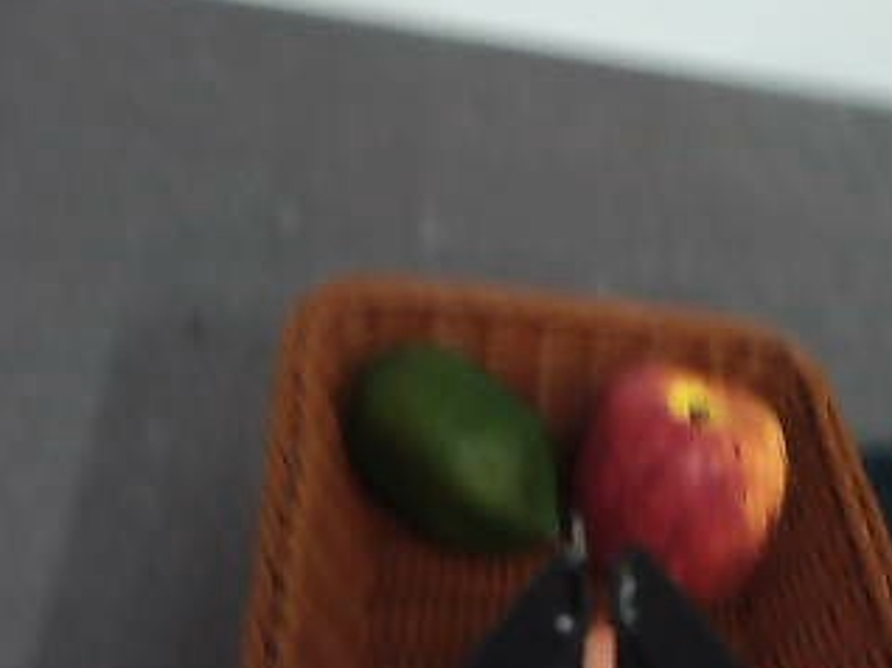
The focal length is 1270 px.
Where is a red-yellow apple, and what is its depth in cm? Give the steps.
Position in the image: (683, 450)
Edge pixels: (583, 442), (778, 515)
Size in the image = sqrt((778 - 583)**2 + (515 - 442)**2) = 208 px
Actual size ~ 6.7 cm
Depth = focal length * actual size / size in the image = 1270 * 6.7 / 208 = 40.9 cm
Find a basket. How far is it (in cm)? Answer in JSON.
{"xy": [366, 613], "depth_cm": 40.6}
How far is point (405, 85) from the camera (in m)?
0.684
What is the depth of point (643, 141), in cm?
70.1
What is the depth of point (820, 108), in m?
0.787
